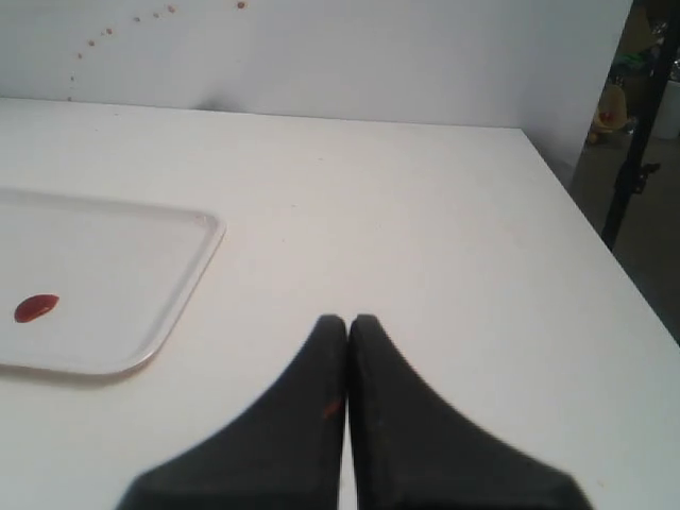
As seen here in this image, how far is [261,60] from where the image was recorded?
66.2cm

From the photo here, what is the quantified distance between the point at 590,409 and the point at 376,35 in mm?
485

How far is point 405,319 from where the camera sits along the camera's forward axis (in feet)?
1.25

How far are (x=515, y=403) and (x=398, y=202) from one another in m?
0.25

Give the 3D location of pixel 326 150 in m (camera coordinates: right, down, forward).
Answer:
(-0.015, -0.099, 0.622)

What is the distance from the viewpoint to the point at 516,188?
571 millimetres

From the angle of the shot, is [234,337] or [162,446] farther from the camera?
[234,337]

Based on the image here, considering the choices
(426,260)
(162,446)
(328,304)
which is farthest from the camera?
(426,260)

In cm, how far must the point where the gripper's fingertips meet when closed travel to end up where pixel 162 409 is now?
21.9

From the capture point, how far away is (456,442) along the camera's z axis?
2.59 inches

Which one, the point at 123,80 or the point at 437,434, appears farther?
the point at 123,80

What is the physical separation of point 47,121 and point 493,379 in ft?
1.92

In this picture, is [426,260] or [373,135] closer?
[426,260]

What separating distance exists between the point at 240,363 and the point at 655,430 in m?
0.25

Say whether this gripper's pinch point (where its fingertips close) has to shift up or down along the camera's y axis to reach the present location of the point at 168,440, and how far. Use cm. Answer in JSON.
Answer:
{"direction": "down", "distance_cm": 7.8}

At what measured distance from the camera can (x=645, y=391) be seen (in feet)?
1.11

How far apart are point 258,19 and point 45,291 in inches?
16.05

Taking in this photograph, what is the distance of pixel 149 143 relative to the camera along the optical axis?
60.3 cm

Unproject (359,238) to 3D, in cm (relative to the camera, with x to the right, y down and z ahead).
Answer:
(1.8, 0.4, 46.6)

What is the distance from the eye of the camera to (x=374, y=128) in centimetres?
69.1

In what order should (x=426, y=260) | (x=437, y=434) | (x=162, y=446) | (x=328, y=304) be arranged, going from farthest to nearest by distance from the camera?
(x=426, y=260) > (x=328, y=304) > (x=162, y=446) > (x=437, y=434)

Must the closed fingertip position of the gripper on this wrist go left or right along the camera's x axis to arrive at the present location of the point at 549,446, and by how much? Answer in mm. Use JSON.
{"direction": "right", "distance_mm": 117}

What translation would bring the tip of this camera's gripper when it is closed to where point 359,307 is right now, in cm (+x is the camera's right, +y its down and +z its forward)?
(1.4, 2.1, 26.7)

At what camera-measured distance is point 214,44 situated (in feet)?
2.13

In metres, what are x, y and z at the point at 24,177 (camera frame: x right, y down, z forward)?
(-0.306, -0.054, 0.515)

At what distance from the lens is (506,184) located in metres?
0.58

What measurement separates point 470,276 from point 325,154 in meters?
0.25
